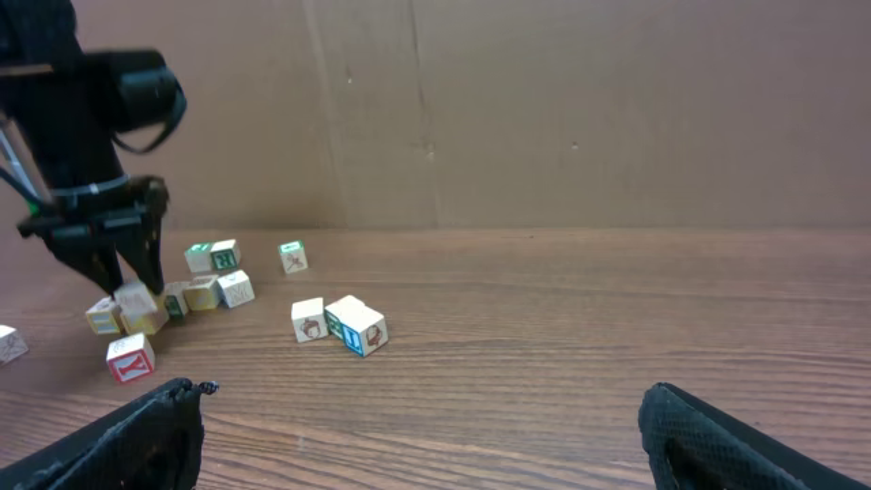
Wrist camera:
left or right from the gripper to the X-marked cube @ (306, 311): left
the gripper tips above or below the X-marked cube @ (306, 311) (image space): below
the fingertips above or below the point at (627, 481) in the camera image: above
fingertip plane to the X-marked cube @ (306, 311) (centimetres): 29
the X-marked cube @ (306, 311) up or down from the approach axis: down
